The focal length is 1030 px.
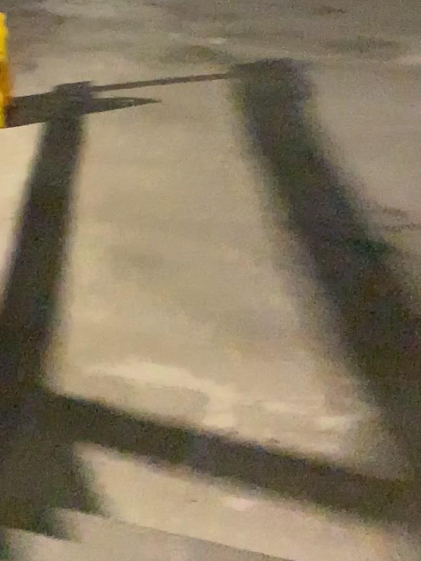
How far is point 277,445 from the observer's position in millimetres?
3568

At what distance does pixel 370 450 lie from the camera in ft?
11.8

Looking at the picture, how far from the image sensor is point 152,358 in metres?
3.96

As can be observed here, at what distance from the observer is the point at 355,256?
15.6 ft

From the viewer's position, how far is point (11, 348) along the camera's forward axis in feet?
12.9

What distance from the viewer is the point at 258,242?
4797 millimetres

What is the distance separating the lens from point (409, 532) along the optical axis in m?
3.22

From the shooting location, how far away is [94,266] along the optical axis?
4.50 metres

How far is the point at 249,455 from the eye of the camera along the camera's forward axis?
3510mm
